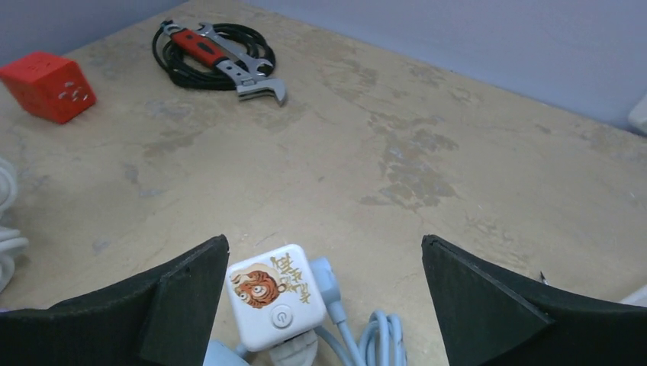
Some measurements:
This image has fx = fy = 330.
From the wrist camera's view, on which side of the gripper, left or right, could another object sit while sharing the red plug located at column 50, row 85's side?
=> Left.
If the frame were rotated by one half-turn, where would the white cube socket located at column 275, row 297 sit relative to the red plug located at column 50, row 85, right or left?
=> Left.
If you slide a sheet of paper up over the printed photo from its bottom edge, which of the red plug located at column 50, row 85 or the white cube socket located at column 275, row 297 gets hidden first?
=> The white cube socket.
